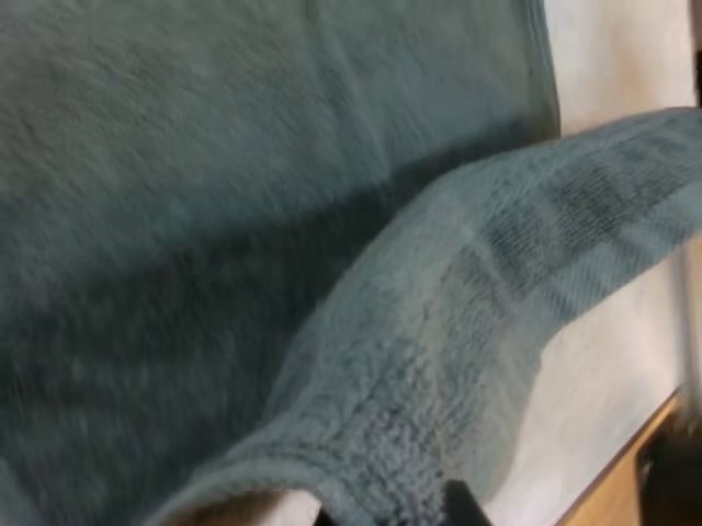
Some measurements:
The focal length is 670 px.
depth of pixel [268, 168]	218 mm
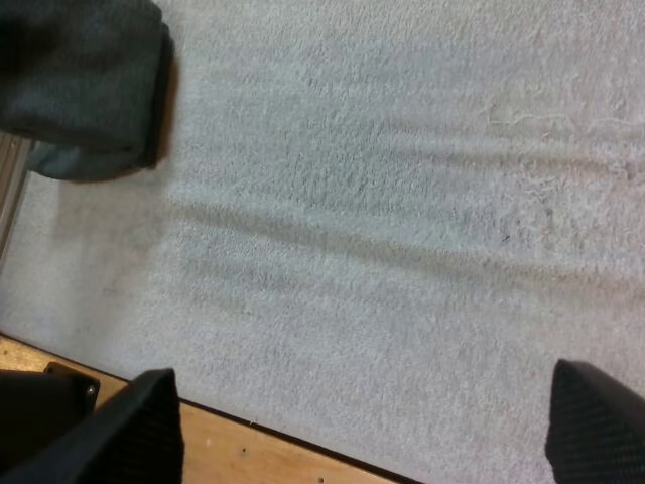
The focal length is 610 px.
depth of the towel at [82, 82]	522 mm
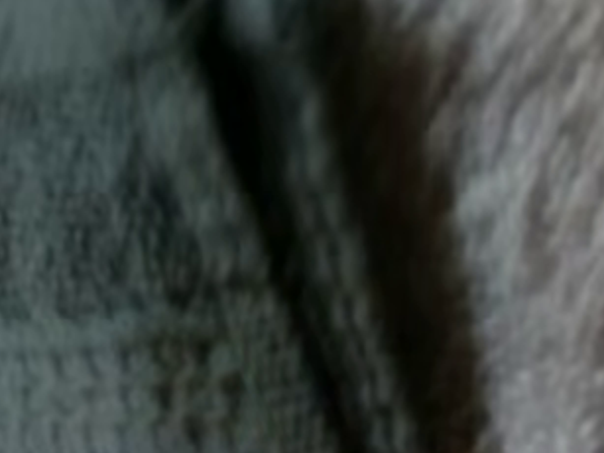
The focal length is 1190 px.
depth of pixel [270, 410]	150 mm
